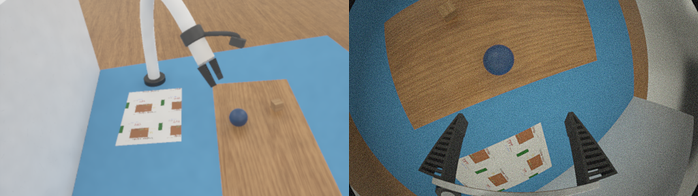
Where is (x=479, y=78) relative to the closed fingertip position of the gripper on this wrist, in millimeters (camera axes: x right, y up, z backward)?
(-80, 61, -117)

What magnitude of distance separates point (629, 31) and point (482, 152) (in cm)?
286.3

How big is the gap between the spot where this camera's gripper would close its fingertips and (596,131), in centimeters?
49.2

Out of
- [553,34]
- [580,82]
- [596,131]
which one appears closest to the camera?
[553,34]

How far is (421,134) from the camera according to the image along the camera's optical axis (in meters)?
0.206

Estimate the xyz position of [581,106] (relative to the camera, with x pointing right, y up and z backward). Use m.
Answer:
(0.192, -0.028, -0.368)

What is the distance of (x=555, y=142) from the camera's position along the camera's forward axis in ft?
1.184

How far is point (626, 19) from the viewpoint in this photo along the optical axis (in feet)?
4.504

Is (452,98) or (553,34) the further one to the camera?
(553,34)

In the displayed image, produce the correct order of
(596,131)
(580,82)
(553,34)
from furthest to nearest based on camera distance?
(596,131), (580,82), (553,34)

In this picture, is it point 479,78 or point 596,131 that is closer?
point 479,78

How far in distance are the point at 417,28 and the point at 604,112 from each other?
675mm

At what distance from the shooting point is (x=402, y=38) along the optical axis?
0.142 m

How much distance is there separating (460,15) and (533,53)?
0.184 m

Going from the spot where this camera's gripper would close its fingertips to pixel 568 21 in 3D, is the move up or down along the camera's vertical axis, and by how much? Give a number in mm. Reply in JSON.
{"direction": "up", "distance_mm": 236}

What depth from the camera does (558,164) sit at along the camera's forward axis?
1.320 ft

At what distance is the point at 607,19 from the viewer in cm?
34.0

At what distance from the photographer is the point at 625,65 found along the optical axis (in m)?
0.454

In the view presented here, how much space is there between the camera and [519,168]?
335mm

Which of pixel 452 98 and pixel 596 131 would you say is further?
pixel 596 131

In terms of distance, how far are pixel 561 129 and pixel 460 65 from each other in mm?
323

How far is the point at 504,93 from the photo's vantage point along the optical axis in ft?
0.863

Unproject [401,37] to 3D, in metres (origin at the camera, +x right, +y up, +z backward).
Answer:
(-0.265, 0.132, -0.139)

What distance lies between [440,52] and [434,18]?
0.080m

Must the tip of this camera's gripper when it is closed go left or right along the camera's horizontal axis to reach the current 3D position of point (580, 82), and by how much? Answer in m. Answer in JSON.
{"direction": "right", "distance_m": 0.184}

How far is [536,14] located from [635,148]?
0.643 meters

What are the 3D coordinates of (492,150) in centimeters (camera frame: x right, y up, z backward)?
(-8.0, -13.6, -28.5)
